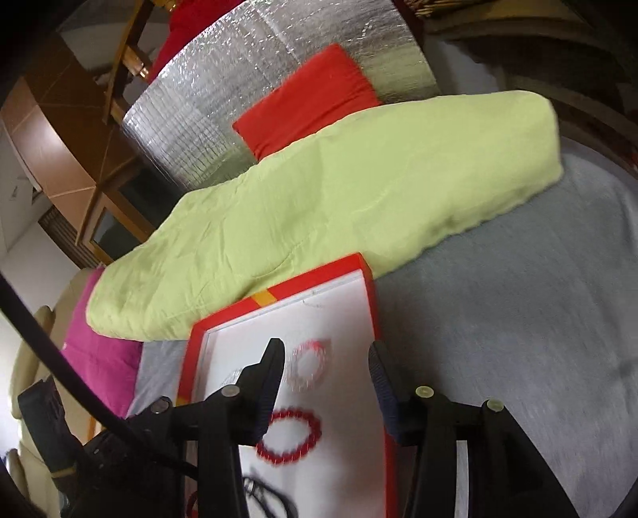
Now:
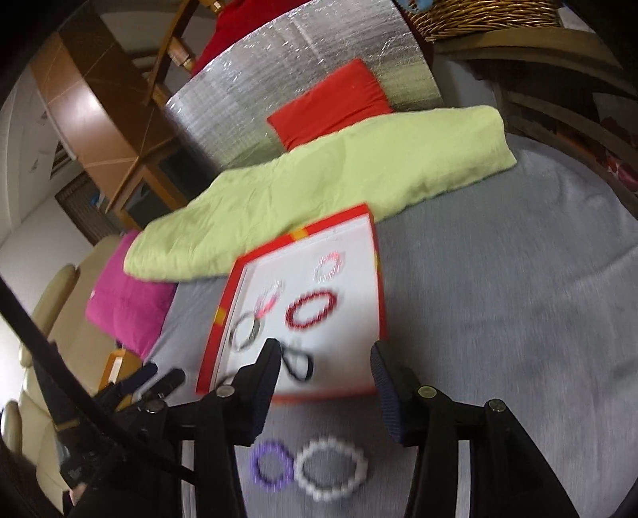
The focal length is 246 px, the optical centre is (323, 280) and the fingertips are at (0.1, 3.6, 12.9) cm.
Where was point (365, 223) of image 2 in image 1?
[358, 281]
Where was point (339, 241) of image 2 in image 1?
[321, 307]
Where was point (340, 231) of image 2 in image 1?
[322, 292]
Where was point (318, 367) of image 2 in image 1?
out of view
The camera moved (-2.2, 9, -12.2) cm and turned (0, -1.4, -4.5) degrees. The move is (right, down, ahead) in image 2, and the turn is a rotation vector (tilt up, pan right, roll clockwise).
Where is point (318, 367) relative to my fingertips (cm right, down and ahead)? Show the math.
Match in image 1: out of view, so can't triangulate
Estimated depth: about 24.2 cm
Right of the camera: about -0.5 cm
Down from the camera: about 9.0 cm
Offset = (right, down, depth) - fingertips = (-0.5, 9.0, 24.2) - (0.1, 3.6, 12.9) = (-0.6, 5.4, 11.3) cm
Would closing now pinch that exact spot? no
